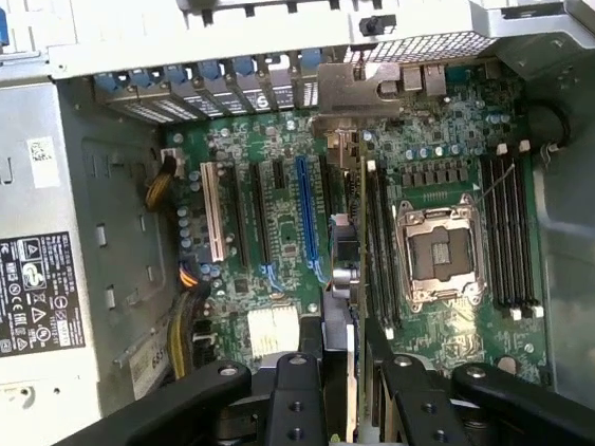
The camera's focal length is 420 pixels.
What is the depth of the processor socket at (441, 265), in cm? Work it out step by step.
Physical size: about 8.2 cm
Opposite edges: (435, 208), (445, 299)
Apparent size = sqrt((445 - 435)^2 + (299 - 208)^2) = 92 px
Distance from the camera = focal length * physical size / apparent size = 420 * 8.2 / 92 = 37.4 cm
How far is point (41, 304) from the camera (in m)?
0.226
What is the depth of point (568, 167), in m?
0.332
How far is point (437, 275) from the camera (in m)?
0.376
